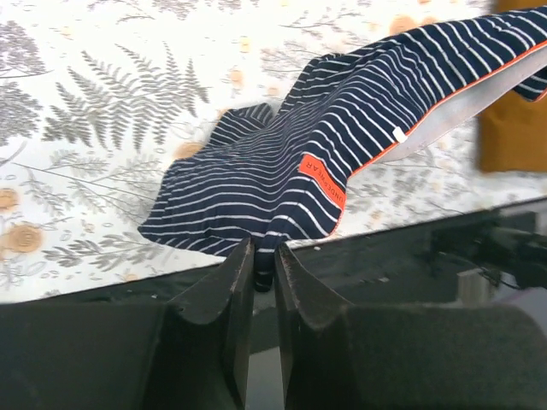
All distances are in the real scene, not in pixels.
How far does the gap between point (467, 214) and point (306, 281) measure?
1.537 ft

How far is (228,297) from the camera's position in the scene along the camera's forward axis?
8.4cm

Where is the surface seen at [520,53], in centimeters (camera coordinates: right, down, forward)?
(13.8, -8.4, 18.1)

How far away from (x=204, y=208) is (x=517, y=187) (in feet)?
1.700

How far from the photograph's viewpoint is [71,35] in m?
0.297

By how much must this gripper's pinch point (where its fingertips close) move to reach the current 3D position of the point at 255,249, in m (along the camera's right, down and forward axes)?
(-0.004, -0.001, -0.009)

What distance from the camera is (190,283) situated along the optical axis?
368 mm

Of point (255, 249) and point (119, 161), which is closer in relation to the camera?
point (255, 249)

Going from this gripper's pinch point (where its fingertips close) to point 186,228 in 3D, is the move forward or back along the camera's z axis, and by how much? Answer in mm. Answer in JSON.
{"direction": "forward", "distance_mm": 39}

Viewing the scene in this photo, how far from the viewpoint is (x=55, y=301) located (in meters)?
0.328

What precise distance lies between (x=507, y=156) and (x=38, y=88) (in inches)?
20.88

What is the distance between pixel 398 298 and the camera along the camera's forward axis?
461mm

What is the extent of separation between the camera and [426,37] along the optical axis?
190mm

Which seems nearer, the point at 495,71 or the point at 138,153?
the point at 495,71

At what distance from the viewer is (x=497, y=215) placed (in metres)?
0.495

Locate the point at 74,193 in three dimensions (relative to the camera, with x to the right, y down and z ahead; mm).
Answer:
(-184, -14, 318)

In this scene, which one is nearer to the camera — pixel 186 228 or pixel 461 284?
pixel 186 228

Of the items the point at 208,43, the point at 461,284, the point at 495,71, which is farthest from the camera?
the point at 461,284

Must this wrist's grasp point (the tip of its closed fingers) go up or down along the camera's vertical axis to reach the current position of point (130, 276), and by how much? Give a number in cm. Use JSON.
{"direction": "down", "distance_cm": 5.3}

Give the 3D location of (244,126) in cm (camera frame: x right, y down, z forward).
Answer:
(-2.2, -7.8, 32.3)

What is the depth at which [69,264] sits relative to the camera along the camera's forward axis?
1.071ft

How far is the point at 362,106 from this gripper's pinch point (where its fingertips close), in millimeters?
85

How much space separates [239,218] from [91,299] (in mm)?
260

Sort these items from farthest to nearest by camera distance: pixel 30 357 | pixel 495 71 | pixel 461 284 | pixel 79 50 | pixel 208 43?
pixel 461 284 > pixel 208 43 > pixel 79 50 > pixel 495 71 > pixel 30 357

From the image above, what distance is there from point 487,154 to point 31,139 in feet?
1.735

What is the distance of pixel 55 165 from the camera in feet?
1.014

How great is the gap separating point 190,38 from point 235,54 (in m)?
0.047
